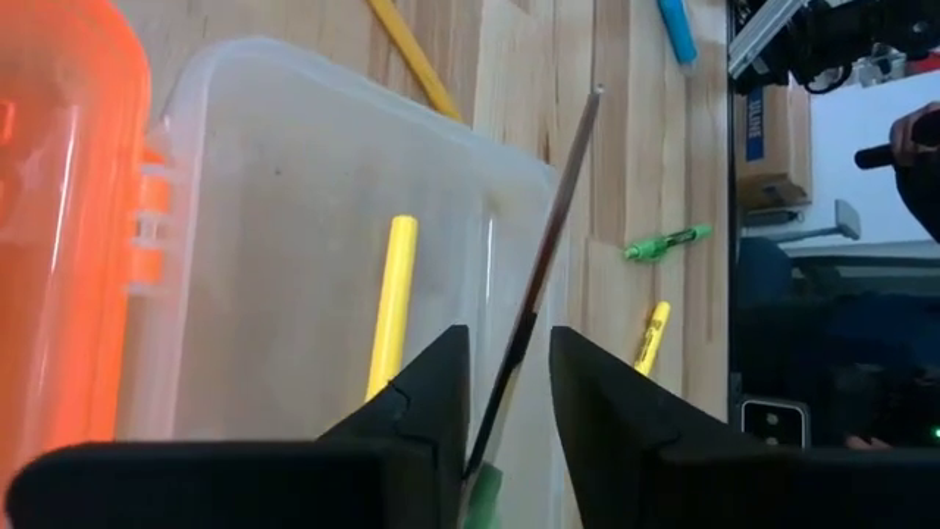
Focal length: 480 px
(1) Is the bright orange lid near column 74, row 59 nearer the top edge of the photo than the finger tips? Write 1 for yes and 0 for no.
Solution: 1.
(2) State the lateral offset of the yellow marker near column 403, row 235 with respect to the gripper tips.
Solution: Roughly 3.4 cm to the left.
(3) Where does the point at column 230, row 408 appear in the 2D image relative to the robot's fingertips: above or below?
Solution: The point at column 230, row 408 appears below the robot's fingertips in the 2D image.
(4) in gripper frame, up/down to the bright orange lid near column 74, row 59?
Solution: Shift 6.3 cm up to line up.
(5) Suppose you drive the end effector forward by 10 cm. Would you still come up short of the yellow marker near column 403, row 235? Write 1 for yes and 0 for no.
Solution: 0
